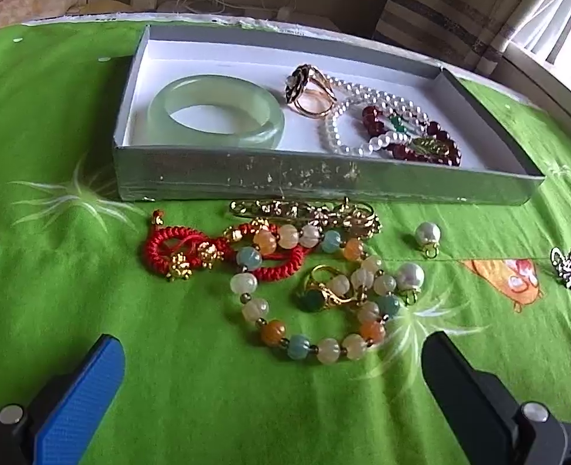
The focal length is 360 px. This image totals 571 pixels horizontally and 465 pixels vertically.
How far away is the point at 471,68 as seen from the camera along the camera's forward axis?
61.3cm

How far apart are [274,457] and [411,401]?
5.9cm

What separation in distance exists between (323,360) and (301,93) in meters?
0.17

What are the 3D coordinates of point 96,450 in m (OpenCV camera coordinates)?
(-0.061, 0.071, 0.091)

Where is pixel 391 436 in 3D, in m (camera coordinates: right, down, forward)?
(0.041, 0.077, 0.117)

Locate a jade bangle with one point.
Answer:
(216,114)

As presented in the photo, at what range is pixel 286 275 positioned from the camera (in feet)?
0.48

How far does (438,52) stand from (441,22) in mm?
79

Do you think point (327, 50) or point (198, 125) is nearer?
point (198, 125)

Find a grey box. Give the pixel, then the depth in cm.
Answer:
(322, 182), 17.9 cm

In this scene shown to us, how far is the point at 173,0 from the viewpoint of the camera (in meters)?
0.83

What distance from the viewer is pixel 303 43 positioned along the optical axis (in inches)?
11.24

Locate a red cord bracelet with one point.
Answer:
(205, 250)

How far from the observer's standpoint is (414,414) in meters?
0.12

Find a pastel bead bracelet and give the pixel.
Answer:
(310, 297)

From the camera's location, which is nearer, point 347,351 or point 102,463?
point 102,463

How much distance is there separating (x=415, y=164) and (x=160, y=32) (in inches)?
8.62

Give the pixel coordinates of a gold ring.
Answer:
(310, 91)

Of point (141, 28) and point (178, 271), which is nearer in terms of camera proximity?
point (178, 271)

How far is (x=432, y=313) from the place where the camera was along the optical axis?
16.0 cm

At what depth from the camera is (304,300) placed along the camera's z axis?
14.5cm

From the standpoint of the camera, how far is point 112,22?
30.7 cm
